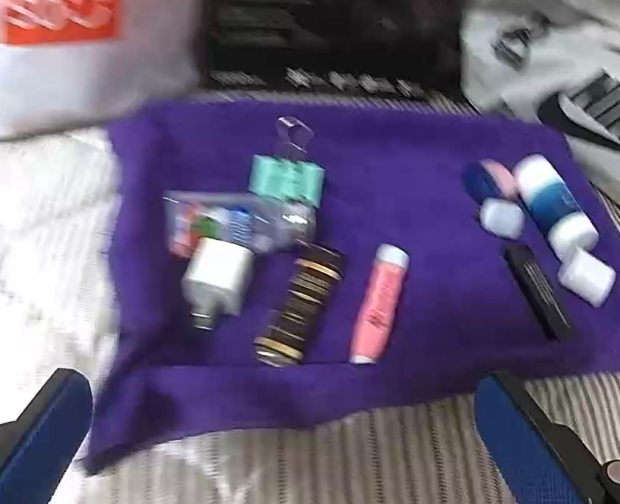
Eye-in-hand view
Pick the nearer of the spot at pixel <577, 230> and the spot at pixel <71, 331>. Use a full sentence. Of the two, the spot at pixel <577, 230> and the spot at pixel <71, 331>, the one nearest the camera is the spot at pixel <71, 331>.
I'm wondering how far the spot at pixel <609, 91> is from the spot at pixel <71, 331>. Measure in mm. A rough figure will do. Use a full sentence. The 3D distance between the spot at pixel <71, 331> and the spot at pixel <609, 91> comes to 430 mm.
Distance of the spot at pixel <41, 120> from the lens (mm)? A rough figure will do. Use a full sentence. By my estimate, the spot at pixel <41, 120> is 311 mm from the camera.
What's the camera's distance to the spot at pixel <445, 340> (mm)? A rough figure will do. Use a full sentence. From the lens, the spot at pixel <445, 340> is about 258 mm away.
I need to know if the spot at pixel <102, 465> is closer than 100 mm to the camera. no
